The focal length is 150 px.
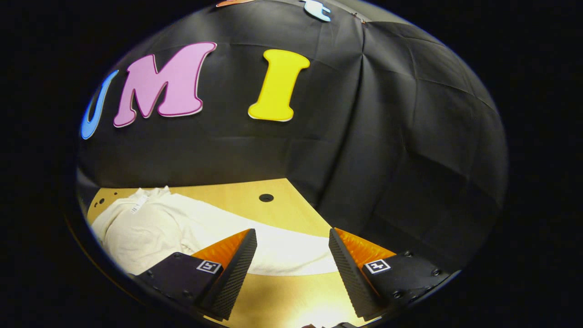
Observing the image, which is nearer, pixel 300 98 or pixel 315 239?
pixel 315 239

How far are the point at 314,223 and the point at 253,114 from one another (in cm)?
45.8

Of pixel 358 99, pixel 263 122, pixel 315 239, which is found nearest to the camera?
pixel 315 239

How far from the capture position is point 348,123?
2.192 feet

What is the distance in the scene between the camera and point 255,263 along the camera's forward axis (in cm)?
25.3

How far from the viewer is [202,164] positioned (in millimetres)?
482

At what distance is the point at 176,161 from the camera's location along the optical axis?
422 mm

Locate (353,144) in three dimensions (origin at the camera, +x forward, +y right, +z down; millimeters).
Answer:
(632, 285, -123)

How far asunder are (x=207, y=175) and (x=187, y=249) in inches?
14.05

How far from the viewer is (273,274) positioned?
0.23 m

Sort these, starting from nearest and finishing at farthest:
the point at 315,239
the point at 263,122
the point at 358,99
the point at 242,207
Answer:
the point at 315,239 < the point at 242,207 < the point at 263,122 < the point at 358,99

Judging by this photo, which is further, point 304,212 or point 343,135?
point 343,135

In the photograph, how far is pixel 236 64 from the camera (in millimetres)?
341

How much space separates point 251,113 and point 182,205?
42.1cm

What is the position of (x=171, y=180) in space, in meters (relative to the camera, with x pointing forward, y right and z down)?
(0.451, -0.495, 0.059)

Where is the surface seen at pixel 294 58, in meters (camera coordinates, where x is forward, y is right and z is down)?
(0.408, 0.010, -0.469)

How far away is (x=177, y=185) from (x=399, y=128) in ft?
3.25

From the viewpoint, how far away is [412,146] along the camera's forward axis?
0.45m

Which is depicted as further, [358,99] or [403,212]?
[358,99]

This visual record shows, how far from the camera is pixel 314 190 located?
76.1 cm

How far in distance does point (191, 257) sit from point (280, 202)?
451mm

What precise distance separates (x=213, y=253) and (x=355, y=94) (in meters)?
0.83

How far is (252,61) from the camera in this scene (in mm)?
359
